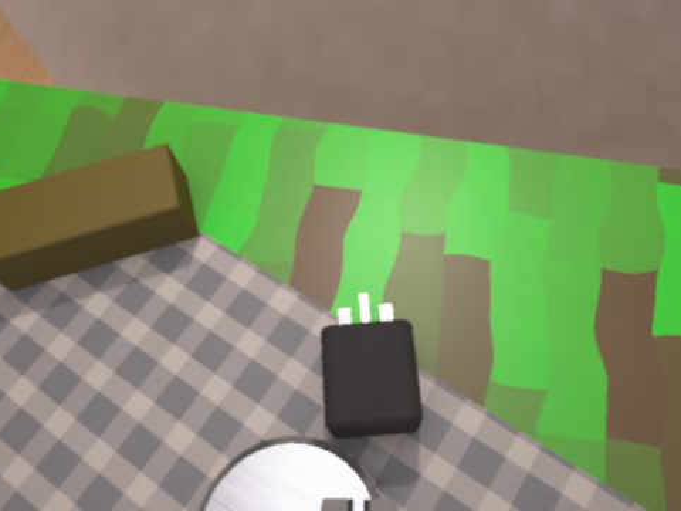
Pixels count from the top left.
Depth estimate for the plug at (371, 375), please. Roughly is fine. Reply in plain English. Approximately 10 in.
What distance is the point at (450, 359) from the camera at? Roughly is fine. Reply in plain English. About 12 in.
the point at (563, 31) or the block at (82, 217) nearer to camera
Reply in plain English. The block at (82, 217) sits closer.
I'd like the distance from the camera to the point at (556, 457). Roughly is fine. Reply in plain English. 11 in or so.
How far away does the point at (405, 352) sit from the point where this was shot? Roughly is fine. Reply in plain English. About 10 in from the camera.
